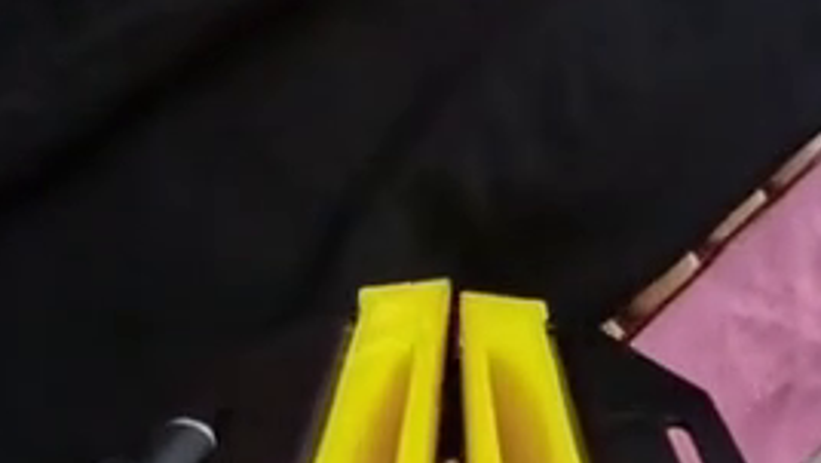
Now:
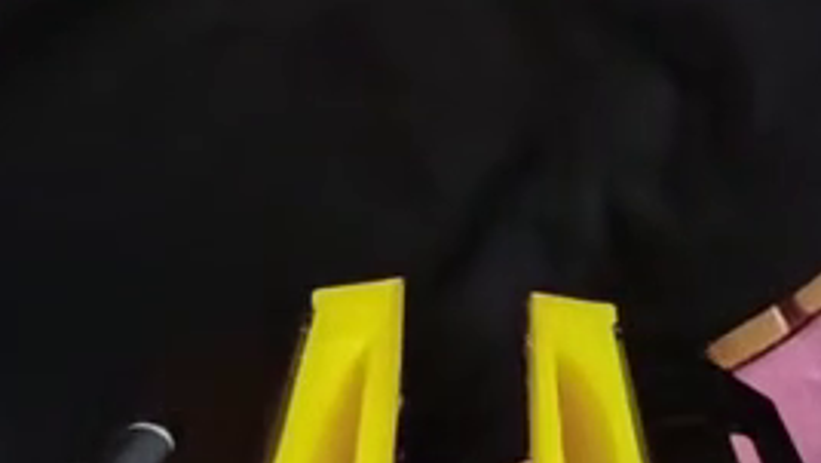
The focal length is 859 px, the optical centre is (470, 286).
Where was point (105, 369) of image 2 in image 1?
out of view
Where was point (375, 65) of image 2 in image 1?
[213, 41]
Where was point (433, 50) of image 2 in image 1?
[274, 19]
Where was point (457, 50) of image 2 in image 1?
[301, 16]
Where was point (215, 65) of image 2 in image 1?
[38, 63]
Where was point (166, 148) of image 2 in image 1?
out of view
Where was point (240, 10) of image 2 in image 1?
[62, 4]
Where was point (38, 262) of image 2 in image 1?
out of view
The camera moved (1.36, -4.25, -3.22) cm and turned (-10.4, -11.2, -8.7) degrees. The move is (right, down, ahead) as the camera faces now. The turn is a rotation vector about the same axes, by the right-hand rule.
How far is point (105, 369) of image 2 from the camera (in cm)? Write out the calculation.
Same point in image 1: out of view, so can't triangulate
Depth by eye ≈ 23.0 cm
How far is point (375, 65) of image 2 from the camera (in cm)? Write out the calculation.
Same point in image 1: (213, 41)
Lens distortion: too large to triangulate
Depth by eye ≈ 22.6 cm
